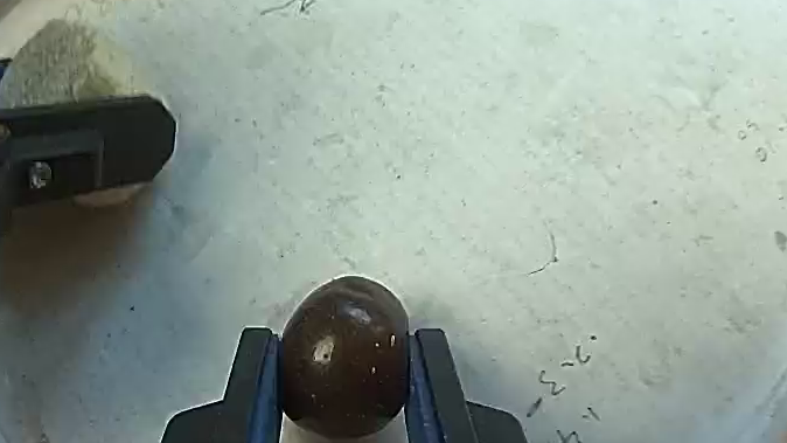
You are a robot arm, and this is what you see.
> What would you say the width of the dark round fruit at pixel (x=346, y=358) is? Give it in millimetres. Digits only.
22
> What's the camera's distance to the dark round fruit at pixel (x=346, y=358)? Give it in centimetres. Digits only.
11.2
